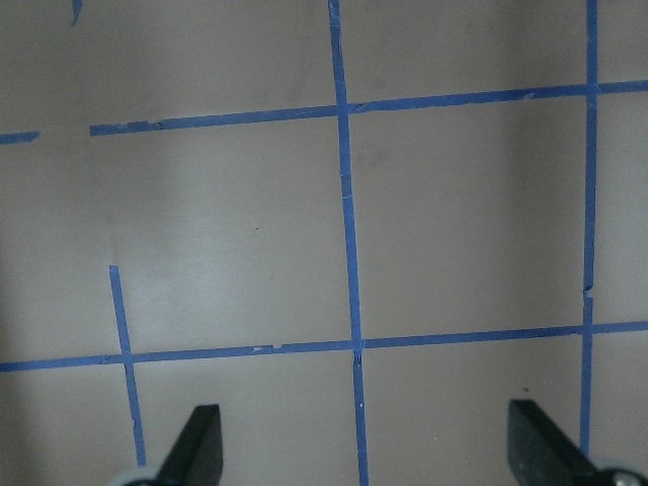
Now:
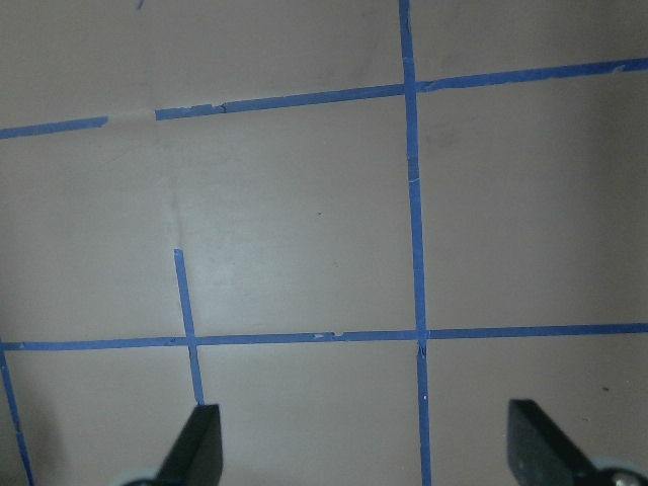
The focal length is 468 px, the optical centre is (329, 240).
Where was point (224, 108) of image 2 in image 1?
[160, 125]
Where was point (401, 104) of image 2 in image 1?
[334, 125]
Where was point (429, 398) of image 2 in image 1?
[365, 406]
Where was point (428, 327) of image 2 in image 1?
[363, 336]
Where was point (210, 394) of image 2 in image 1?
[146, 411]
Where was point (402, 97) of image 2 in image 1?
[335, 118]
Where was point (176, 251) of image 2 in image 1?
[111, 267]
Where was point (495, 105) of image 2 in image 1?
[421, 127]
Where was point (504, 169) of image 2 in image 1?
[430, 186]
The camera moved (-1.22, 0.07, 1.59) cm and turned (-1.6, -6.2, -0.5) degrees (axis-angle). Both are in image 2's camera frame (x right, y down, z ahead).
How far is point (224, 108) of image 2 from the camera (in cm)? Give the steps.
Match in image 1: (160, 125)
Lens distortion: small
With the camera's turn undone = (160, 125) rotated by (1.6, 6.2, 0.5) degrees = (215, 114)
Parallax in x = 215 - 224 = -9 px, too small to triangulate
Estimated depth ≈ 45.8 cm
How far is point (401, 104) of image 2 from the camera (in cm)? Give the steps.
Match in image 1: (334, 125)
Lens distortion: small
With the camera's turn undone = (334, 125) rotated by (1.6, 6.2, 0.5) degrees = (386, 110)
Parallax in x = 386 - 401 = -15 px
Pixels from centre = 386 - 329 = 57 px
Depth = (focal length × move right - pixels from centre × move ahead) / parallax = (468 × (-1.22) - 57 × 1.59) / (-15) = (-570.96 - 90.63) / (-15) = -661.59 / (-15) = 44.1 cm
